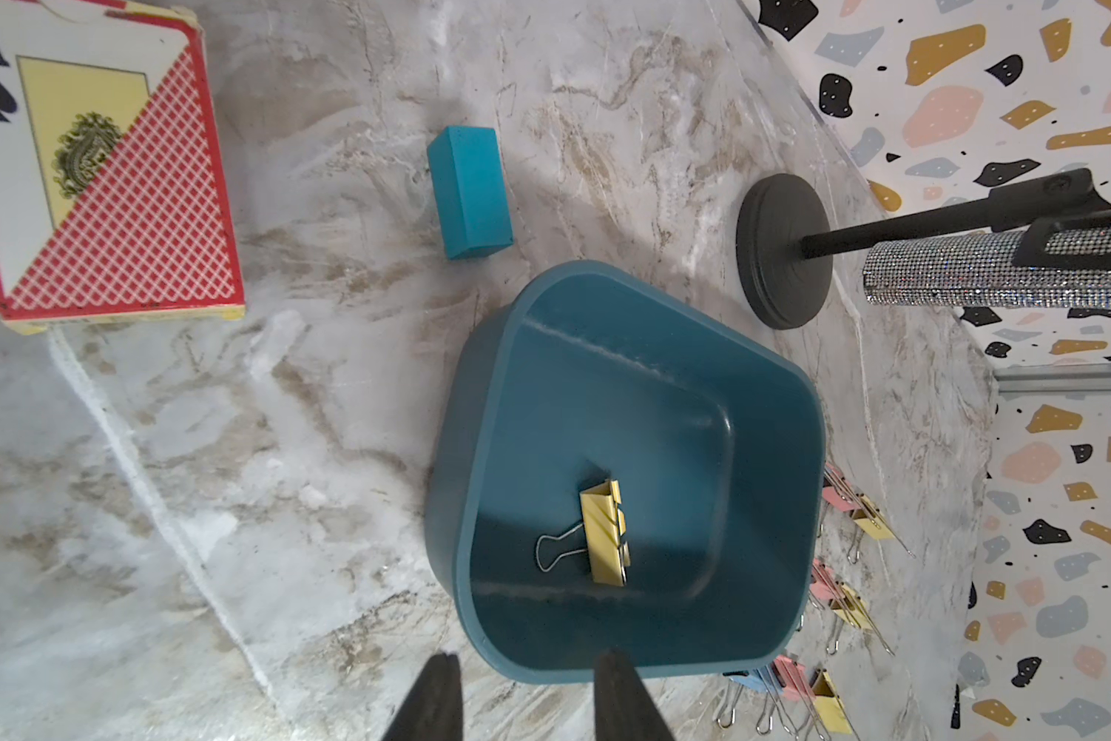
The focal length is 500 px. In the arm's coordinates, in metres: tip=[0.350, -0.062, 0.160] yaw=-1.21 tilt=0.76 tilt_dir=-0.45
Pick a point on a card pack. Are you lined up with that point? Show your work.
Card pack: at (81, 149)
Going straight down, the gripper lands at: (339, 526)
Gap right in the image ≈ -0.082 m
Gap up in the image ≈ 0.125 m
Image right, in the arm's axes = (cos(yaw), sin(yaw)) = (cos(-1.21), sin(-1.21)) = (0.353, -0.936)
Image up, in the arm's axes = (-sin(yaw), cos(yaw)) = (0.936, 0.353)
Move = gap right * image right + gap up * image up = -0.082 * (0.353, -0.936) + 0.125 * (0.936, 0.353) = (0.088, 0.121) m
Goal = tip + move = (0.350, -0.062) + (0.088, 0.121) = (0.438, 0.059) m
Distance to move = sqrt(0.088^2 + 0.121^2) = 0.150 m
Lined up (within 0.02 m)? 0.150 >= 0.02, so no
